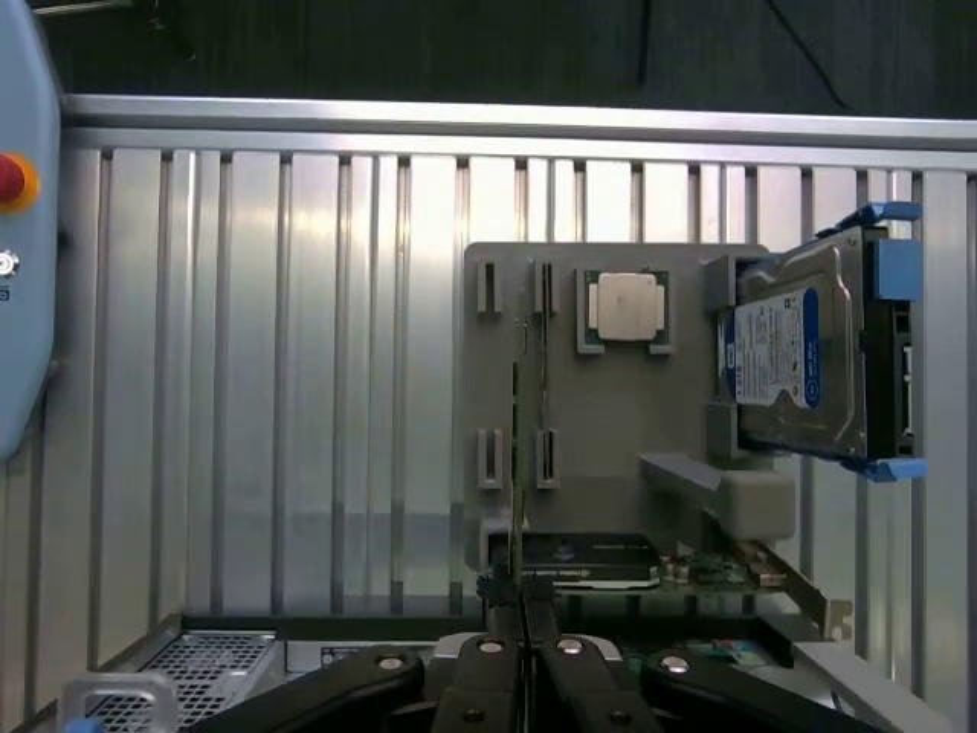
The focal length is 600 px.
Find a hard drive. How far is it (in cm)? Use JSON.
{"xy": [815, 336], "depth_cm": 28.6}
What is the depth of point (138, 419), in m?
0.396
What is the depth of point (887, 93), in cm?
133.0
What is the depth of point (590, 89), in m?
1.287
